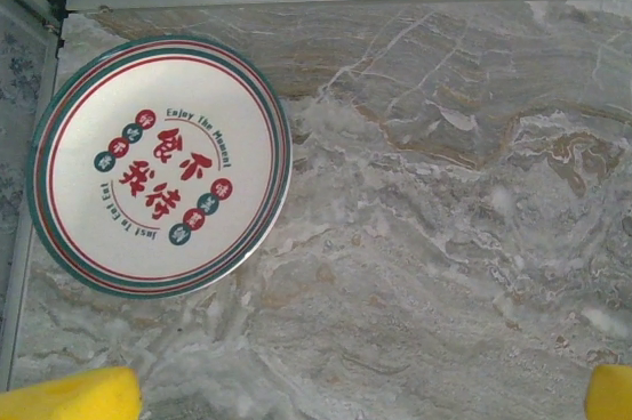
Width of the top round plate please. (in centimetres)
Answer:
I'd say 19.5 cm.
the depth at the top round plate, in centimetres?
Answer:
About 33.8 cm.
